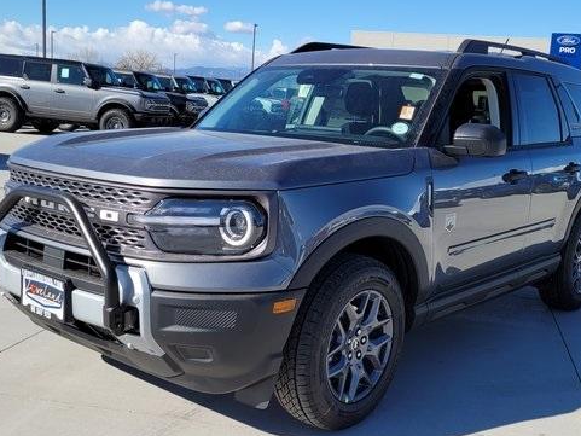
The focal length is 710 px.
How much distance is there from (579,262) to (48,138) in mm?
4076

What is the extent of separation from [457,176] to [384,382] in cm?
117

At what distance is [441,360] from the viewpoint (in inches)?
174

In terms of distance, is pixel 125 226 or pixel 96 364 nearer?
pixel 125 226

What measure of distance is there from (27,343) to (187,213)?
6.57 feet

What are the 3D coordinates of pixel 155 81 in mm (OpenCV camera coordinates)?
(-4598, -4640, 24154)

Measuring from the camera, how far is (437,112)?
3837mm

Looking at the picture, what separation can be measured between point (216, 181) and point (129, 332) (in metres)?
0.71

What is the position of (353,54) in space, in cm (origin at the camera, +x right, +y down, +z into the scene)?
(39, -102, 442)

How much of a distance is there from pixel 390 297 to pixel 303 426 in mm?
762

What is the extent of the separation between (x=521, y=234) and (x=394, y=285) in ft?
4.86

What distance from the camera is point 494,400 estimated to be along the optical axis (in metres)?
3.85

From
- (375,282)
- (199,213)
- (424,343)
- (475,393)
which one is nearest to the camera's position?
(199,213)

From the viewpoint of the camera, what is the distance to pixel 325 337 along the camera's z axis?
3.11 metres

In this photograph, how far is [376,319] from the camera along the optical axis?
347 cm

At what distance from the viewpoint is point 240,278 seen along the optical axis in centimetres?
277

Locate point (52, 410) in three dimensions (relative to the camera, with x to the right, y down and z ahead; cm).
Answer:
(-115, 93, 344)

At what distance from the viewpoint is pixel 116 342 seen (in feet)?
9.87

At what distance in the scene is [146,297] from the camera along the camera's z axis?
277 cm

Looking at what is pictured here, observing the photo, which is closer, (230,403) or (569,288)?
(230,403)

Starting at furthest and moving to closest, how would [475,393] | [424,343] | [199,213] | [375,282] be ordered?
1. [424,343]
2. [475,393]
3. [375,282]
4. [199,213]

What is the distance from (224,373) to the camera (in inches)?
114

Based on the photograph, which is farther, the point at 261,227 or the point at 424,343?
the point at 424,343
